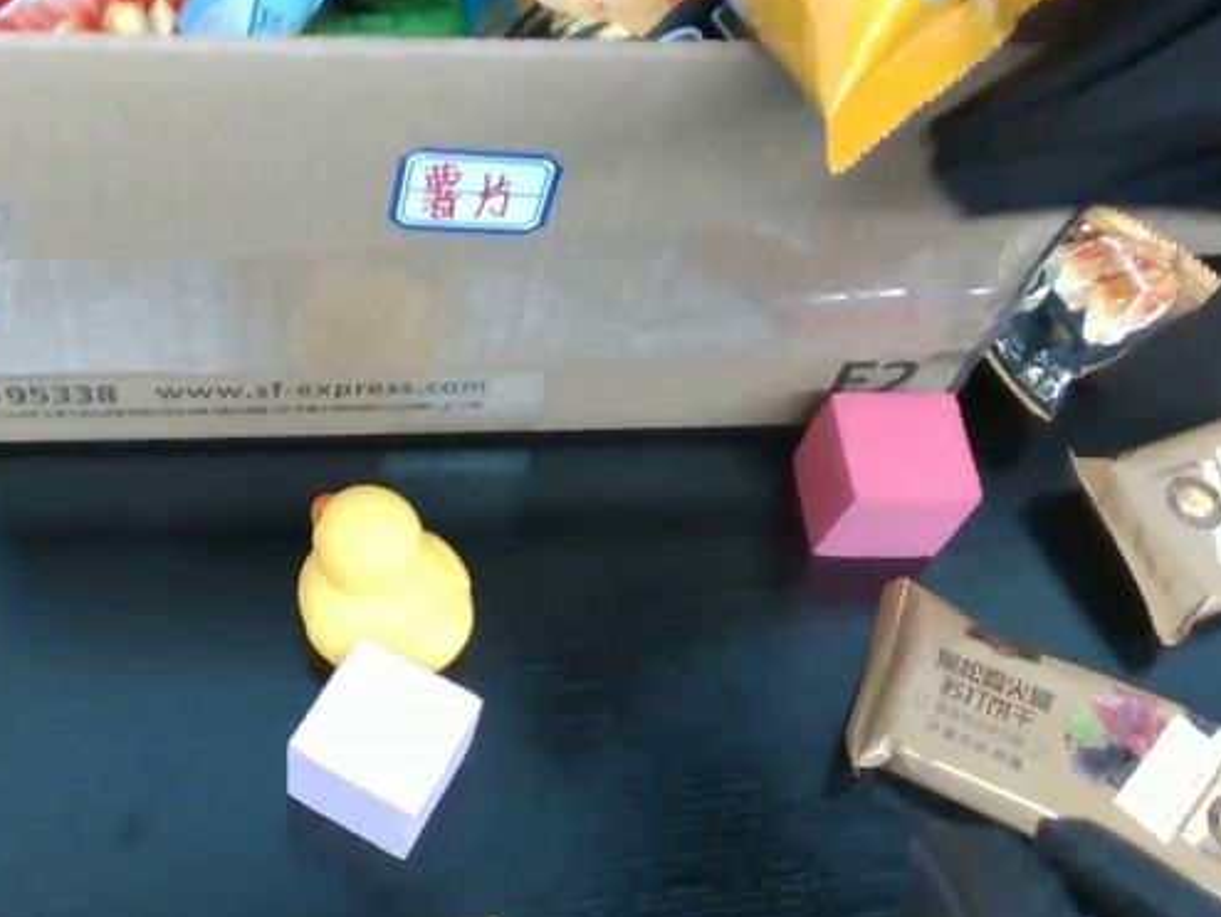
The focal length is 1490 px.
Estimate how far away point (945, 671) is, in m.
0.43
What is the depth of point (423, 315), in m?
0.41
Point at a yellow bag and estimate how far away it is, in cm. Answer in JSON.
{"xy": [888, 30], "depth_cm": 29.3}
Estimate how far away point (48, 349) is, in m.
0.41
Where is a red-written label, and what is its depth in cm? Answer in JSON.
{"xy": [478, 189], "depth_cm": 36.4}
